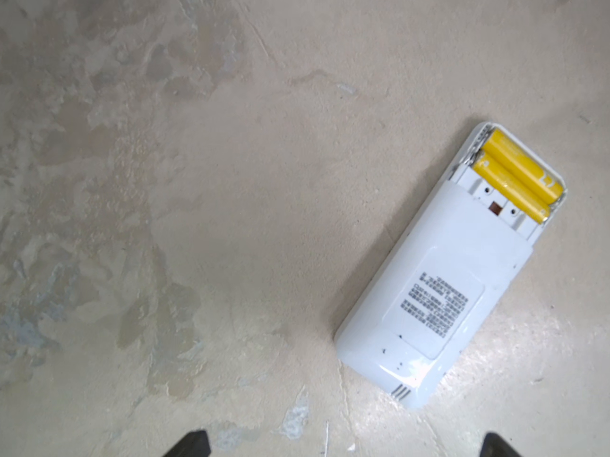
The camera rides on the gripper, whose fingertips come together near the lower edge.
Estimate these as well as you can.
Question: What planar nudge makes the fingers point straight at the white remote control at column 441, row 285? Answer in a sentence.
Answer: To center the white remote control at column 441, row 285 on the tool axis, the gripper moves 4.8 centimetres to the right and 1.6 centimetres up.

Question: What is the depth gap between the gripper fingertips and the white remote control at column 441, row 285, along the approach direction only? Answer in a sentence.
Answer: The remaining forward travel before the fingers are even with the white remote control at column 441, row 285 is 6.7 centimetres.

